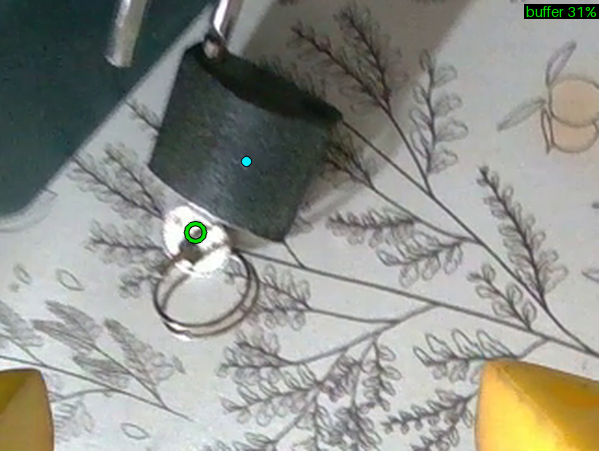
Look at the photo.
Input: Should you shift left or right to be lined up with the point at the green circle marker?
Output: left
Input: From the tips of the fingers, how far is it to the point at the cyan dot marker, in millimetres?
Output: 49 millimetres
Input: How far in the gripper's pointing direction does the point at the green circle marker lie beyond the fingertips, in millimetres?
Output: 63 millimetres
